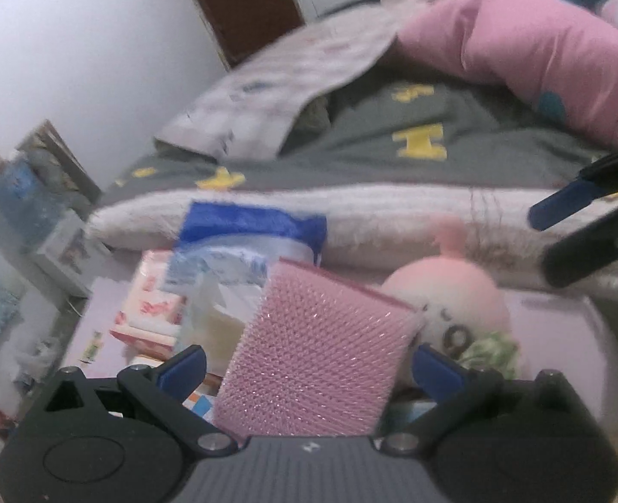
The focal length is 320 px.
Question: How far does the camera sit from pixel (441,150)? Reply in plain English.
Answer: Approximately 292 millimeters.

Question: How far off is pixel (202,68) from whoever took this picture? Reply in plain English.
Answer: Close to 2093 millimeters.

Question: How much is the distance from pixel (441,150) to pixel (82,137)? Reply in plain English.
Answer: approx 1799 millimeters

Question: depth from camera for pixel (106,183)
Reply in plain English.
Answer: Close to 1519 millimeters.

Question: Depth reading at pixel (175,334)? Reply in plain English.
Answer: Looks like 238 millimeters.

Question: Looking at this photo, what's the depth of pixel (198,132)? Reply in plain English.
Answer: That's 444 millimeters.

Question: Would you say pixel (82,137) sits under 2000 millimeters away from the camera? Yes or no?
Answer: Yes.

Question: What's the distance from my viewpoint to pixel (433,38)? Reply in plain English.
Answer: I'd estimate 413 millimeters.

